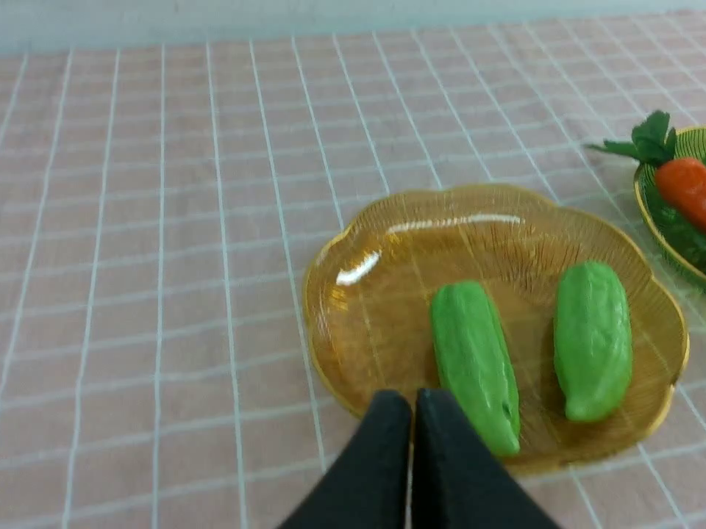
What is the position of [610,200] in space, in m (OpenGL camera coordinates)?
(0.222, 0.055, -0.563)

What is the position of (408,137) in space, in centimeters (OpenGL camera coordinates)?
(5.4, 12.3, -63.9)

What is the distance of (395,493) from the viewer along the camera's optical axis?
81 millimetres

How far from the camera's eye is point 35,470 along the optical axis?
0.397 metres

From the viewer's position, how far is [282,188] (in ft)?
1.919

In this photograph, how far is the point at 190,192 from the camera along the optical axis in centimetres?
58.2

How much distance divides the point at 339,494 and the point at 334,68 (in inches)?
27.41

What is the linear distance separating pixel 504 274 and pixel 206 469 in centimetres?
25.2

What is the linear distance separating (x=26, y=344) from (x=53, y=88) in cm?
34.7

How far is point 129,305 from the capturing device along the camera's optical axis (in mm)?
489

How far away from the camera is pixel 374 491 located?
0.266 feet

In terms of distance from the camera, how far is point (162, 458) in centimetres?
39.8

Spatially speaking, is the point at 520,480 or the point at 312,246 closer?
the point at 520,480

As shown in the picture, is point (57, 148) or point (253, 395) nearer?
point (253, 395)

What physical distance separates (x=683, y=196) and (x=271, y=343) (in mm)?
341

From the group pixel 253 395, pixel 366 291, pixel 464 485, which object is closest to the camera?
pixel 464 485

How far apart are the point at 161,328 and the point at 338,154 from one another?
241 millimetres

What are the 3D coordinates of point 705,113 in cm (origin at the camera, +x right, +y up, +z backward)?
(35.6, 15.3, -65.4)

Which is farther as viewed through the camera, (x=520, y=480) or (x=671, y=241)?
(x=671, y=241)

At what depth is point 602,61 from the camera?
73.1 cm

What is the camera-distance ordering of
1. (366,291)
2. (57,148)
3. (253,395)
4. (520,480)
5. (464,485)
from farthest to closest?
(57,148) → (366,291) → (253,395) → (520,480) → (464,485)

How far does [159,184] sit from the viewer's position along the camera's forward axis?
591 millimetres

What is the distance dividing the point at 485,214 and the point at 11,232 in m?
0.374
